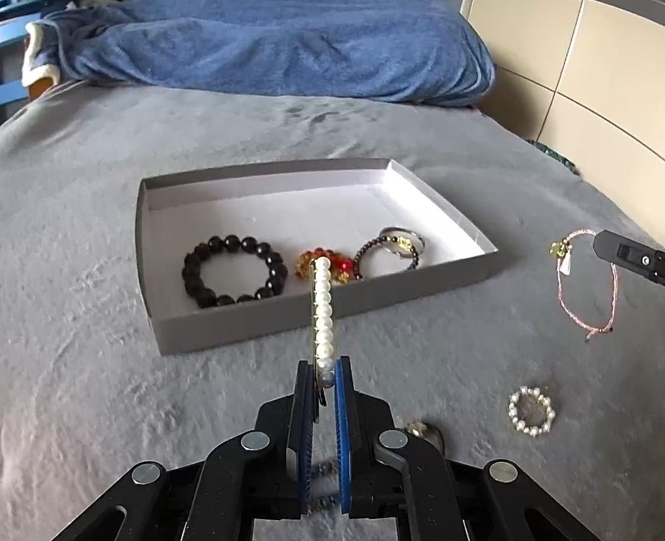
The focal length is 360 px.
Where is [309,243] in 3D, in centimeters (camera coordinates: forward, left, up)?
(31.9, 2.1, 2.5)

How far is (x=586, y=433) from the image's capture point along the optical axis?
0.198 m

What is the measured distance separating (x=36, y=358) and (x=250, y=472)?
210mm

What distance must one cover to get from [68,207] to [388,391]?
1.196 feet

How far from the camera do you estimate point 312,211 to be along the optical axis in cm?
36.0

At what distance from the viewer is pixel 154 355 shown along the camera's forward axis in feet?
0.664

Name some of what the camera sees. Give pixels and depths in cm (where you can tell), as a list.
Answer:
- blue duvet [268,41]: 78.7 cm
- black bead bracelet [234,273]
- pearl ring clip [532,411]
- grey blanket [37,307]: 20.2 cm
- straight pearl hair clip [323,307]
- pink cord bracelet [586,290]

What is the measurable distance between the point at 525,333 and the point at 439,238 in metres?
0.136

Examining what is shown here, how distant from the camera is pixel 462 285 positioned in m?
0.308

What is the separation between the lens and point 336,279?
0.282 m

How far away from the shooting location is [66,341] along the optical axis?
0.625 ft

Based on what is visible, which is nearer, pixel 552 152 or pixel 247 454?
pixel 247 454

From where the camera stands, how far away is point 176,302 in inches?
9.31

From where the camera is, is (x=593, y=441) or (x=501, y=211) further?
(x=501, y=211)

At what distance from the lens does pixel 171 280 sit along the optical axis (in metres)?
0.253

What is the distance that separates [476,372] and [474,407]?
0.031 meters

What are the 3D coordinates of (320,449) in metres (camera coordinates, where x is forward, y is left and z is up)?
(0.177, 0.007, -0.098)

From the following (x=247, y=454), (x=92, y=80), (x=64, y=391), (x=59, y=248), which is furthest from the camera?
(x=92, y=80)
